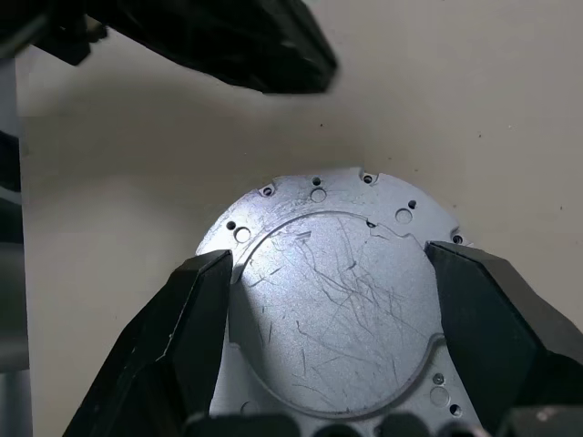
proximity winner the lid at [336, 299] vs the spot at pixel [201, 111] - the lid at [336, 299]
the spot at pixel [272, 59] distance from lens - 0.08 meters
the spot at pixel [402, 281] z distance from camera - 0.10 meters
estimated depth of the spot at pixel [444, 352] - 0.09 meters
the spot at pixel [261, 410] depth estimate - 0.09 meters
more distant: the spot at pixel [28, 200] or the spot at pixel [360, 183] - the spot at pixel [28, 200]
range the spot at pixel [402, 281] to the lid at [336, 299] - 0.02 meters
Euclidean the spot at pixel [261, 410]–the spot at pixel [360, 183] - 0.07 meters
